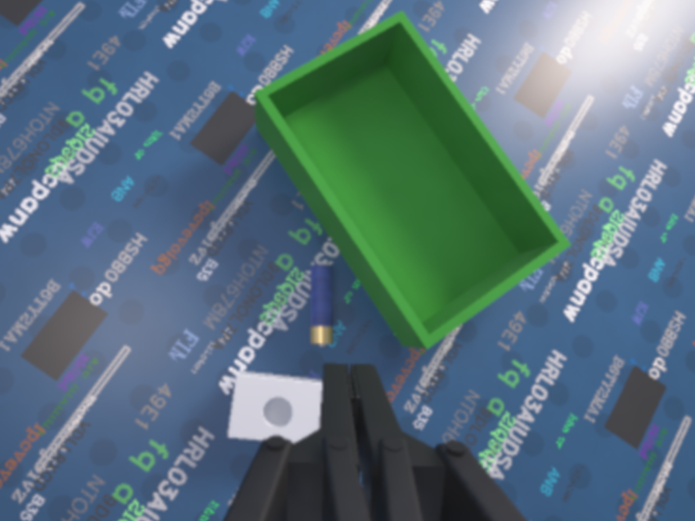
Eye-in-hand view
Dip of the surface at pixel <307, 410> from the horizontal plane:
0°
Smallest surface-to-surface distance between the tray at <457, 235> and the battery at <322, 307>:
1.1 centimeters
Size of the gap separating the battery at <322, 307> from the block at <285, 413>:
2.1 centimeters
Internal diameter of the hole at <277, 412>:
1.8 centimeters
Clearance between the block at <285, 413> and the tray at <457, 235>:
4.7 centimeters
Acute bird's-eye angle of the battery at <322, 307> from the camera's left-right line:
89°
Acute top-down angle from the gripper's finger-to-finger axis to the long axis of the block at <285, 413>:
5°
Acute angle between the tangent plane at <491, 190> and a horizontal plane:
90°
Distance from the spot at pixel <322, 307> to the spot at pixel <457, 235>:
10.8 centimeters
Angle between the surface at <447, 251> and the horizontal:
0°
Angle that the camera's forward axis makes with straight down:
14°
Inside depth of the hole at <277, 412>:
0.8 centimeters
